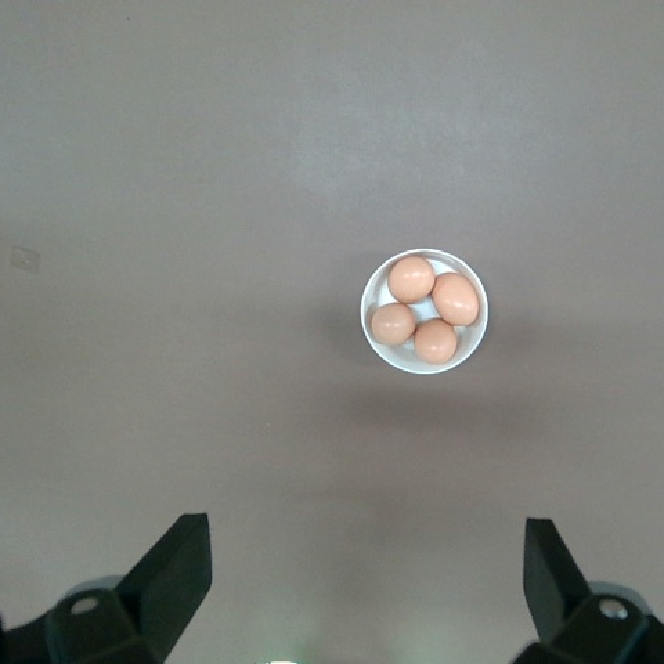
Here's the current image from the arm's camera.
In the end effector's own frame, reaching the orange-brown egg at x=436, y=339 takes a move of 1.6 inches right, 0.6 inches up and 13.7 inches forward.
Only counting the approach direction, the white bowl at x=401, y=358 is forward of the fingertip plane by 14.1 inches.
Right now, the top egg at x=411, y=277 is 13.8 inches from the gripper tips.
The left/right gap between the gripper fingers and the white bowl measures 0.3 inches right.
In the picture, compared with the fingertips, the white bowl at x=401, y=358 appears higher.
